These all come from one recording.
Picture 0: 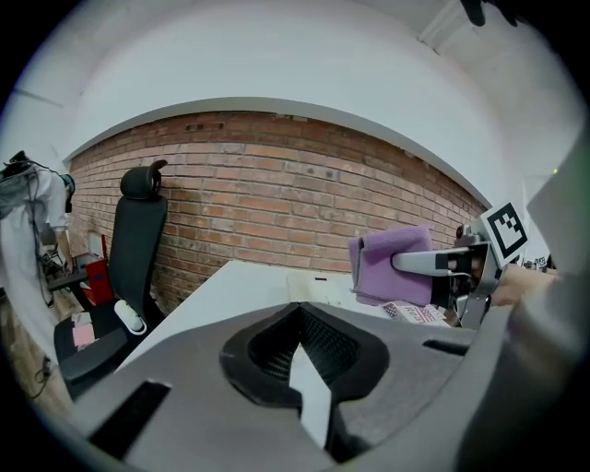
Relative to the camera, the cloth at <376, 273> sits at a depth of 19 centimetres.
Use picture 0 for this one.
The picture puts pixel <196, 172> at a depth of 54 centimetres.
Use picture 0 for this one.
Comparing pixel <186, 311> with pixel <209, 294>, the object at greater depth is pixel <209, 294>.
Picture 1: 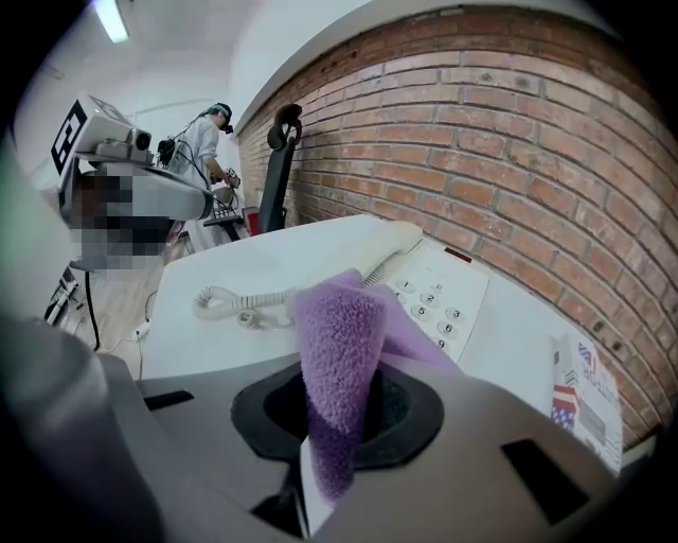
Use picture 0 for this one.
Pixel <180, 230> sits 57 centimetres from the camera.
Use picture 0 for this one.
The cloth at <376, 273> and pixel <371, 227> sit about 53 centimetres from each other.
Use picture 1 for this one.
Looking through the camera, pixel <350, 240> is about 37 centimetres away.
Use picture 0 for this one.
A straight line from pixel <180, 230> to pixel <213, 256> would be 22 centimetres long.
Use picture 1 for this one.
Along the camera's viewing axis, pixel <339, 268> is 16 centimetres out.
